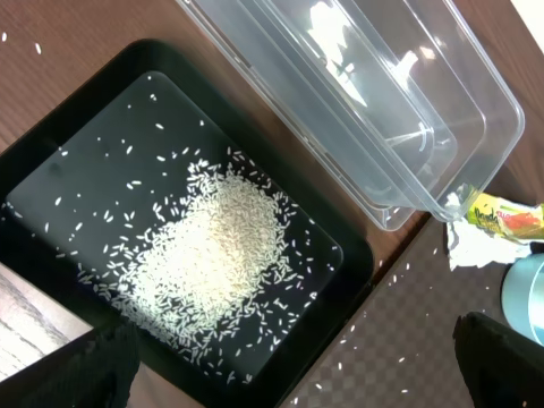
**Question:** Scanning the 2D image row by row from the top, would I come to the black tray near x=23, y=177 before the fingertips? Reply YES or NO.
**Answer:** YES.

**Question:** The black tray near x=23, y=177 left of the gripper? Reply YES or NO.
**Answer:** YES.

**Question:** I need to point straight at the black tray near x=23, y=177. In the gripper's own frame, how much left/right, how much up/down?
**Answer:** Left: 20 centimetres, down: 3 centimetres.

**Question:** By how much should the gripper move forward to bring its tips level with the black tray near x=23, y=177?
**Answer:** 18 centimetres.

